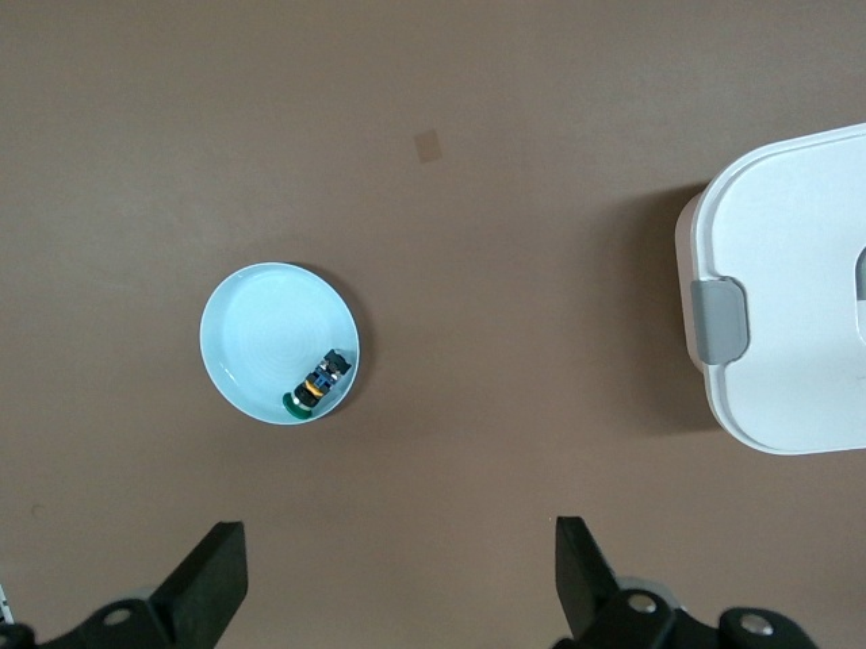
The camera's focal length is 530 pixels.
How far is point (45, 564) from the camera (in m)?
0.701
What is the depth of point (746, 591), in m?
0.589
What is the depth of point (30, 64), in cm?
57.0
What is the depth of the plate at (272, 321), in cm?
60.2
